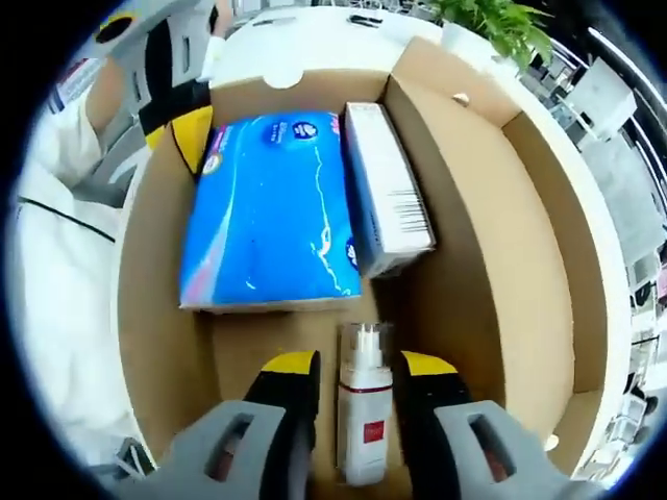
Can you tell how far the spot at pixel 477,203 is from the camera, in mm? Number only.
89
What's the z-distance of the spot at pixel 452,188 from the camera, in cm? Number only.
8.9
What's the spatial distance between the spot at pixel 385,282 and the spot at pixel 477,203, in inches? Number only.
3.6
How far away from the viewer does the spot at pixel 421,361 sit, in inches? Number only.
3.5
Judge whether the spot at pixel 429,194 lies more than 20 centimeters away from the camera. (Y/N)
N
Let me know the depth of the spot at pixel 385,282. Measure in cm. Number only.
15.9
